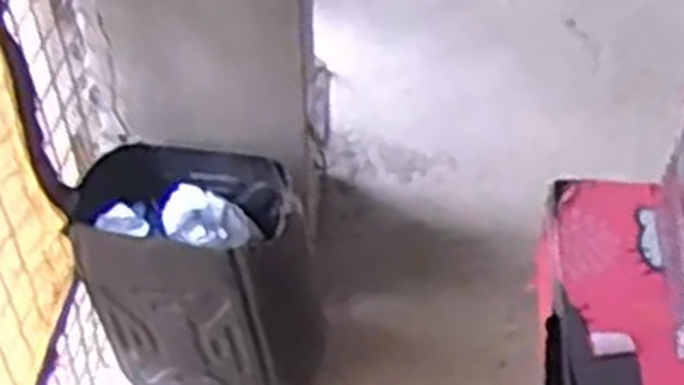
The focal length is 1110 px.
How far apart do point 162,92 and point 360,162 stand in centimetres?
64.7

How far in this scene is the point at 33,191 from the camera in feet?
4.733

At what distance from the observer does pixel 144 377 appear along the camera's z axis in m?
1.674

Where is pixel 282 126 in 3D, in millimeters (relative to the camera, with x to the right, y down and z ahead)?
(-89, -98, 1685)

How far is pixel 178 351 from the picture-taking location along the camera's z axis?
1.618 metres

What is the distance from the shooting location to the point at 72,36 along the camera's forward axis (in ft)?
5.255

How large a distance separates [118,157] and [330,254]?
0.466m

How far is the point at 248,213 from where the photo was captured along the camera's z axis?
1700mm

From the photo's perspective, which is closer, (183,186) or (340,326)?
(183,186)

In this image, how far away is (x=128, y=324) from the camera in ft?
5.300

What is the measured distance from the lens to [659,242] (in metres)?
0.722

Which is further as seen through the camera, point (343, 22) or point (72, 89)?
point (343, 22)

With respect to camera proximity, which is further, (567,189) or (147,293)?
(147,293)

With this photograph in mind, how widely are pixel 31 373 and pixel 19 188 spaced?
25.3 cm

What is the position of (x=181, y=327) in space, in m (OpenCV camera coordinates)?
(-0.227, 0.193, 1.589)

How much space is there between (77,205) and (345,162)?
2.394 ft

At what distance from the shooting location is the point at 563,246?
0.722m

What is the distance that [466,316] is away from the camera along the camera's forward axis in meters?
1.840

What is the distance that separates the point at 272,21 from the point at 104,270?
0.414m

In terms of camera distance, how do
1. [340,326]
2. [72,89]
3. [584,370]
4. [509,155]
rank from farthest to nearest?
[509,155] → [340,326] → [72,89] → [584,370]

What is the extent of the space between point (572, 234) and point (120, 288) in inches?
38.21

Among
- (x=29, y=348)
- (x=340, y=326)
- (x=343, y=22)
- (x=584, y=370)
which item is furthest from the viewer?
(x=343, y=22)

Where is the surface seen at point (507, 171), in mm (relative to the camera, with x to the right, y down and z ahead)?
(309, -40, 2057)
